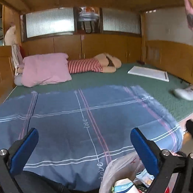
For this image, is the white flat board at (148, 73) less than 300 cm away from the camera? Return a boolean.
True
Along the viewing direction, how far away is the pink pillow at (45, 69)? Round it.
101 cm.
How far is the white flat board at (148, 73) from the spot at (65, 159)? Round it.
130 cm.
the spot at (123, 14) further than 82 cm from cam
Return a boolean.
True
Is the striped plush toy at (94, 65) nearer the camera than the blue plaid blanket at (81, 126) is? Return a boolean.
False
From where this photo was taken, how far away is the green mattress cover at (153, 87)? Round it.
90 cm.
